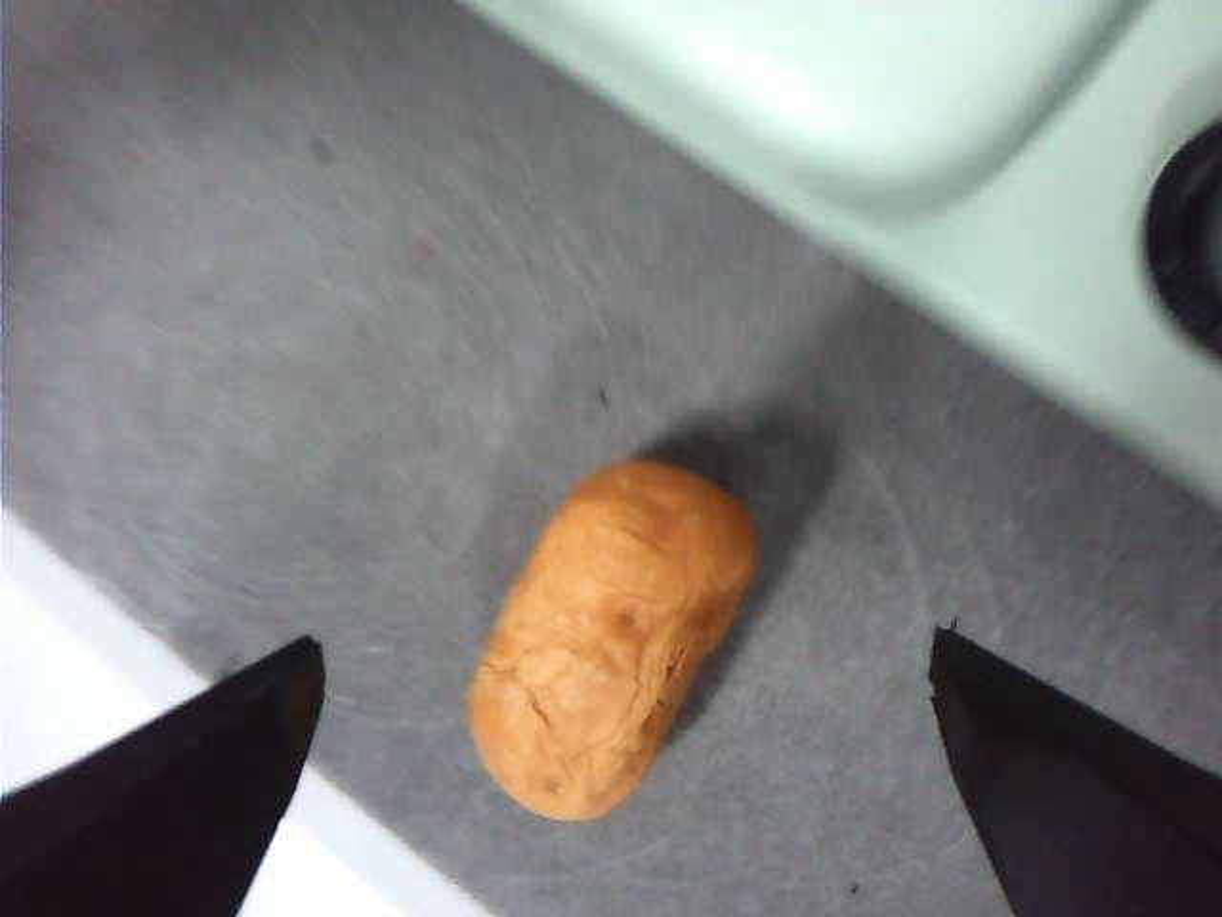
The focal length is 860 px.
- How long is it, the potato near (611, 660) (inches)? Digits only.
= 3.5
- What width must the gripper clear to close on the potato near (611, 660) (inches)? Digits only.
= 1.8
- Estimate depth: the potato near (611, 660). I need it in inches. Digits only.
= 7.4
